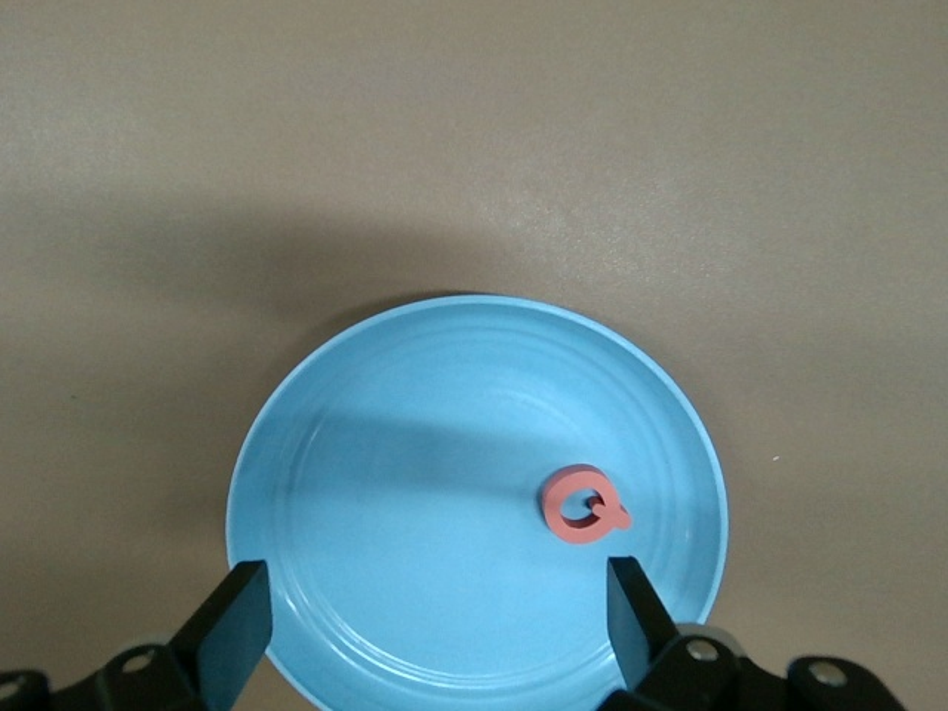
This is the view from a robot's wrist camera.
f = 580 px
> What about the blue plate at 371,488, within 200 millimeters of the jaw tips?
yes
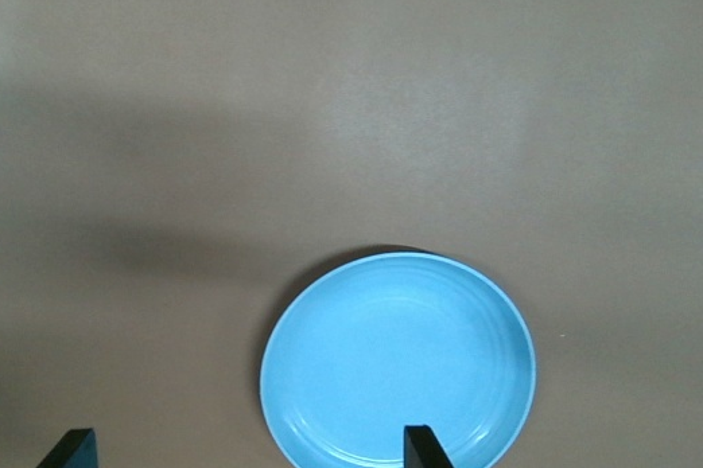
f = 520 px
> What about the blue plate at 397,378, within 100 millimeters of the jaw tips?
no
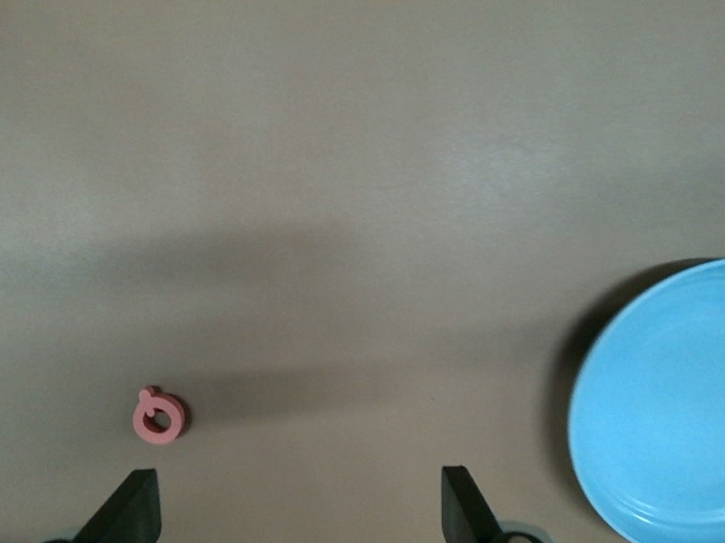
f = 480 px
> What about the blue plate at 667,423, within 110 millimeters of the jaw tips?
no
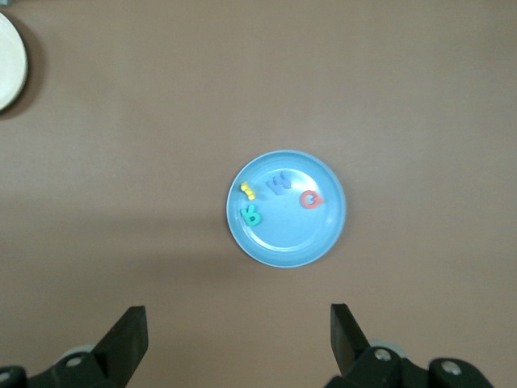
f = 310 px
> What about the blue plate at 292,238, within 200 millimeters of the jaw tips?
no
